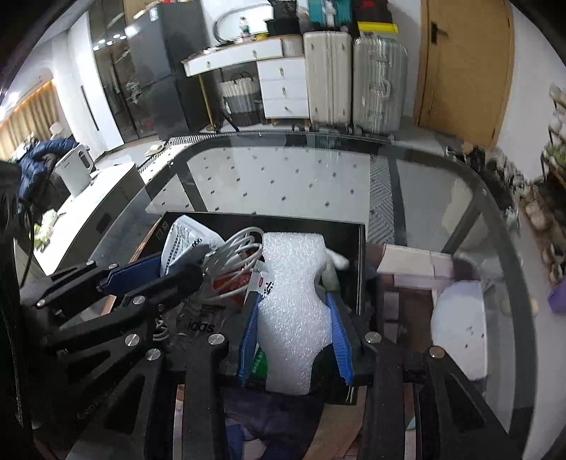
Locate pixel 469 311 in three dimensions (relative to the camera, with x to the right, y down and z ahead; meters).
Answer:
(0.182, 0.068, 0.161)

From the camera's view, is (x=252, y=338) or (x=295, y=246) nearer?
(x=252, y=338)

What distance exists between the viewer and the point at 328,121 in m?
1.343

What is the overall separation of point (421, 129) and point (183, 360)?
2.092 metres

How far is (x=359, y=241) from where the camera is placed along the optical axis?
0.141 metres

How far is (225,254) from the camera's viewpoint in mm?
127

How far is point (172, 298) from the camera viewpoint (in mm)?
100

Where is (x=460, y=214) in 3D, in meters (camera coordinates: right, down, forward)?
(0.254, -0.047, 0.255)

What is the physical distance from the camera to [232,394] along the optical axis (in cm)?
14.1

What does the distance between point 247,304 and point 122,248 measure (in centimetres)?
31.2

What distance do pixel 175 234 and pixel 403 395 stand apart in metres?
0.154

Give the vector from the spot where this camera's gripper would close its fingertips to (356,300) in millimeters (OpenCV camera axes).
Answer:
(36, -5, -10)

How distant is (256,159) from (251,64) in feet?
5.096

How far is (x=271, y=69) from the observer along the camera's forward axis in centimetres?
111.5

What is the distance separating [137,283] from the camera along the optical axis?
113 millimetres

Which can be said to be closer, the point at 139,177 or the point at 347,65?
the point at 139,177

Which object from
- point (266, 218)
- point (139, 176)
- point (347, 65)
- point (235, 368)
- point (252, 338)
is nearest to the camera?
point (235, 368)

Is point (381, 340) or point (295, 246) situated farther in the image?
point (295, 246)

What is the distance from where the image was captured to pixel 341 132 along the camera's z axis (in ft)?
4.438

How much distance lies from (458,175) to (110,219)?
105.6 cm

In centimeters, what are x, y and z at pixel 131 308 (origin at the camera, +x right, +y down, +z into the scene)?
(-7.5, 2.9, 7.6)

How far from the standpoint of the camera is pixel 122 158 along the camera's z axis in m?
1.741

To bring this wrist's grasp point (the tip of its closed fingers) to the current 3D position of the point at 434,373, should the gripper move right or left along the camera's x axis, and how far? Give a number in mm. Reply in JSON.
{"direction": "right", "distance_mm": 47}

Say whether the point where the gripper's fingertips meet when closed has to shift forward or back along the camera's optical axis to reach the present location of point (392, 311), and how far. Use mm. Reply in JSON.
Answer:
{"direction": "forward", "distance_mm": 47}

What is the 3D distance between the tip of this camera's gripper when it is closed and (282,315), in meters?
0.027

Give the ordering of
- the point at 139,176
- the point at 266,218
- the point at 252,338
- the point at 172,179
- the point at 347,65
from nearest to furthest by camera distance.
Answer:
the point at 252,338
the point at 266,218
the point at 172,179
the point at 139,176
the point at 347,65

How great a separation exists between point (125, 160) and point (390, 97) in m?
2.461
